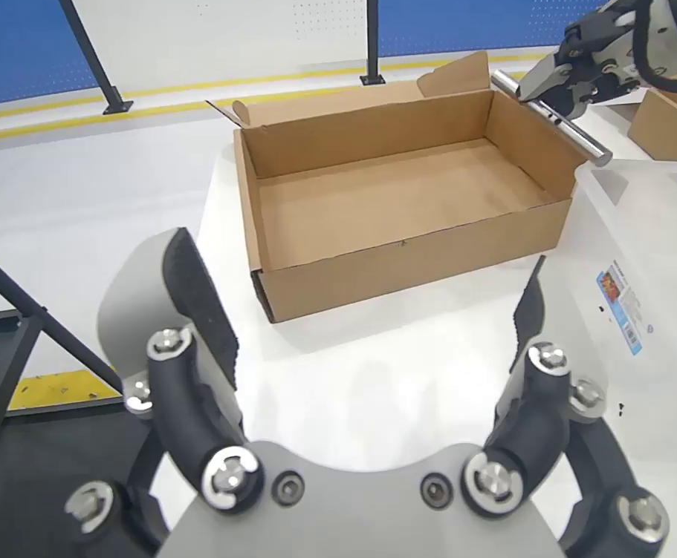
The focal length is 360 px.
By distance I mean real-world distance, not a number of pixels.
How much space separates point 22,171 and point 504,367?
1879 millimetres

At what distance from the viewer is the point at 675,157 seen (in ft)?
1.257

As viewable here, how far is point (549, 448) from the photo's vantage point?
0.229 feet

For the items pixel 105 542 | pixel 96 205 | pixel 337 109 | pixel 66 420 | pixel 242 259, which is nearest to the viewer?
pixel 105 542

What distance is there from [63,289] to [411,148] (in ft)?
3.588

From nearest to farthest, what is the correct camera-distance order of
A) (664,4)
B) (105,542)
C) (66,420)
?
(105,542) < (664,4) < (66,420)

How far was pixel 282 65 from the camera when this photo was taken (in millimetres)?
1578

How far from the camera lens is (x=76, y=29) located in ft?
4.281

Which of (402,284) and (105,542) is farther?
(402,284)

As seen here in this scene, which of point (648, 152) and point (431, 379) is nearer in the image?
point (431, 379)

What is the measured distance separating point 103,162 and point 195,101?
0.487m

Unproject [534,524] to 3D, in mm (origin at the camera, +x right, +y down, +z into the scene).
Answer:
(32, 40, 58)

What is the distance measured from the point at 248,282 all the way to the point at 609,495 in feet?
0.930

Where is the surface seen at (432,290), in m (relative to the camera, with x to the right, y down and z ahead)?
(0.081, 0.010, 0.305)

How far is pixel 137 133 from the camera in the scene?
1.519 metres

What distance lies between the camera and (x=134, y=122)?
5.188 feet

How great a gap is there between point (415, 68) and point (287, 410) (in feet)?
6.081

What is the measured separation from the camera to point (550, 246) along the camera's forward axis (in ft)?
1.039

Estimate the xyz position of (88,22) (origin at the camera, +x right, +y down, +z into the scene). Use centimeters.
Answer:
(-102.4, -103.9, 129.9)

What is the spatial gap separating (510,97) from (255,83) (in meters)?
1.538

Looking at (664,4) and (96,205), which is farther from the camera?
(96,205)

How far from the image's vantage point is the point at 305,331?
0.933 feet

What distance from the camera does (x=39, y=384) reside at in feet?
2.939
